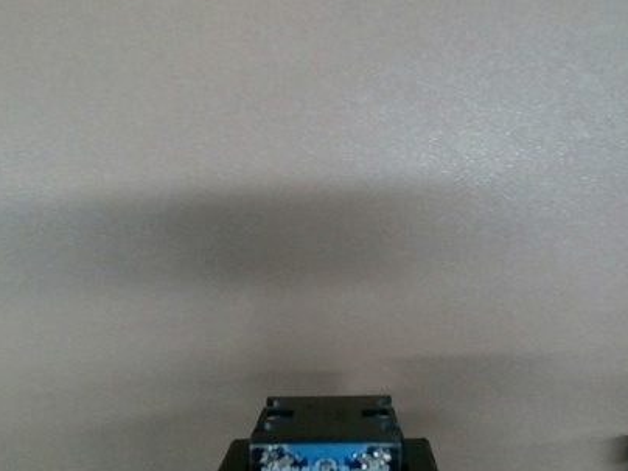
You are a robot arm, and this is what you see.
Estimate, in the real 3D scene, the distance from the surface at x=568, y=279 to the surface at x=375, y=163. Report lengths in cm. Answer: 6.8
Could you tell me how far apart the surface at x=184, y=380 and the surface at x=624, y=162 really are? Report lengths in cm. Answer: 15.1
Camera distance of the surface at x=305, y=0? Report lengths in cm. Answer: 18.0
